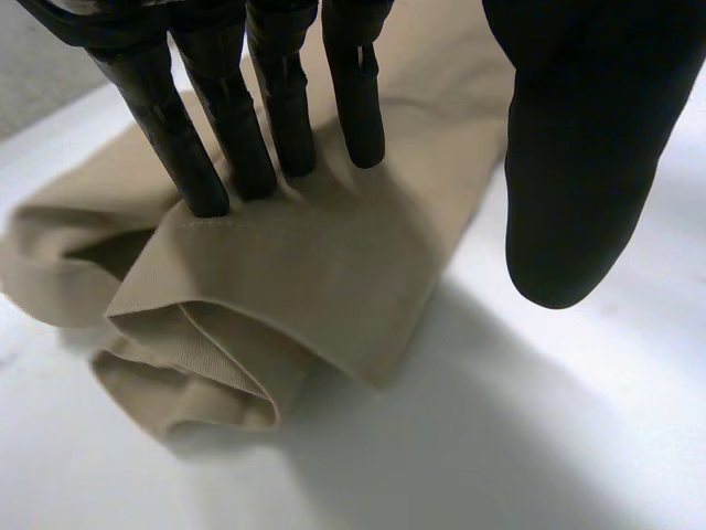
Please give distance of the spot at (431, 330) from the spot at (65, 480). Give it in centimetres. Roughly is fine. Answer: Looks like 16 cm.
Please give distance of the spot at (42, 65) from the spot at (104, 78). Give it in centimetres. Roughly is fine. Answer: Looks like 8 cm.
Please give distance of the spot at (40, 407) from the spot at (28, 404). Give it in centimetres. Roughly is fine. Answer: Looks like 1 cm.
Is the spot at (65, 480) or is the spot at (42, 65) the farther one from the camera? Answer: The more distant is the spot at (42, 65).
